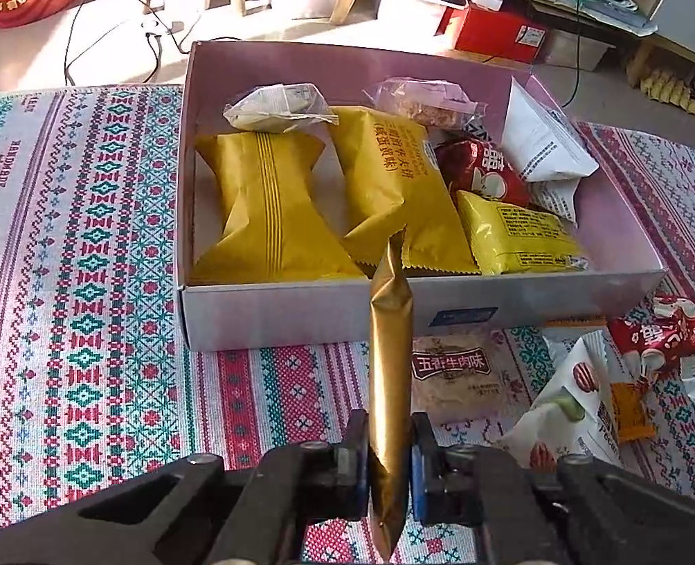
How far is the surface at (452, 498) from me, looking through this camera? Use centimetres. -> 9.2 cm
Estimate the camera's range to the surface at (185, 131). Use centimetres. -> 24.1 cm
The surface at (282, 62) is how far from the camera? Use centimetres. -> 31.9 cm
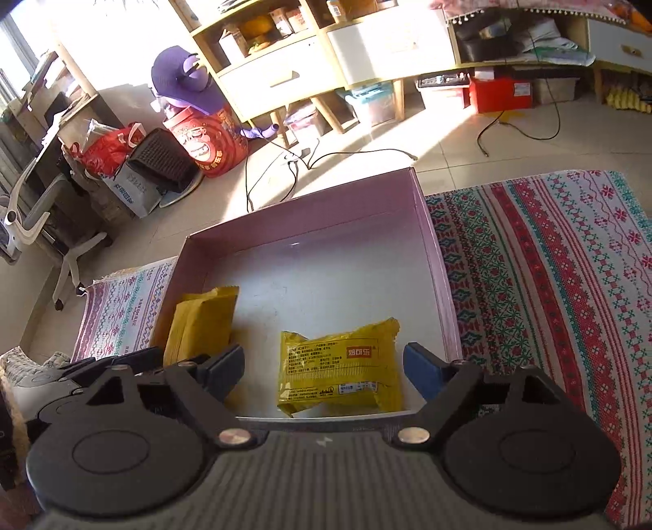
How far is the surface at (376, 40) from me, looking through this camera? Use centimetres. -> 69.8 cm
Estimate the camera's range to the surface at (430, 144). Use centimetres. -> 83.9 cm
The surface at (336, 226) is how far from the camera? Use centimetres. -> 29.9 cm
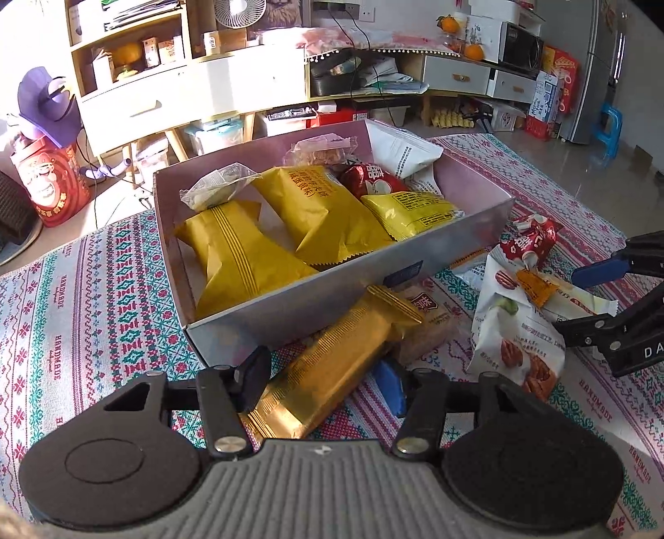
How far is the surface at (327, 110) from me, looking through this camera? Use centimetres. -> 106.8 cm
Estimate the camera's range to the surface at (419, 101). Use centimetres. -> 124.5 cm
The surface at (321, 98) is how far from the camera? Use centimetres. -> 100.8 cm
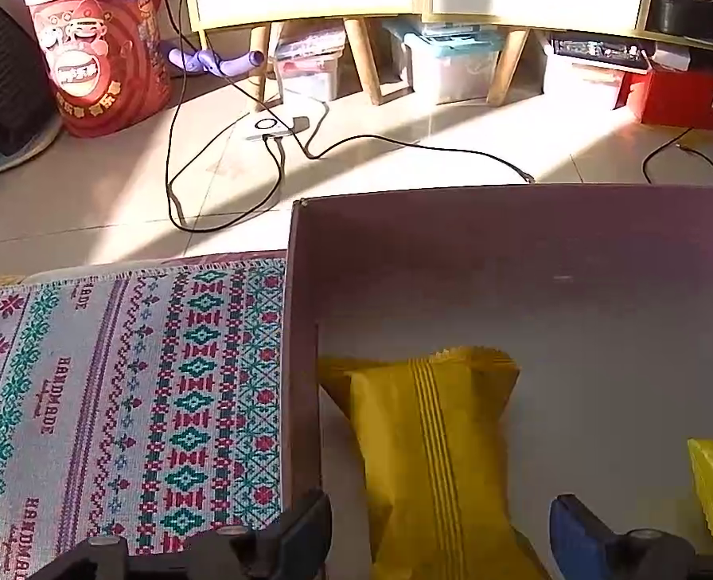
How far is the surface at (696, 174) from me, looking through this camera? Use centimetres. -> 91.5 cm
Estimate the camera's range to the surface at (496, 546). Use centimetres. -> 14.3 cm
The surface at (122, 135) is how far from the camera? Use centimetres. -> 110.3 cm
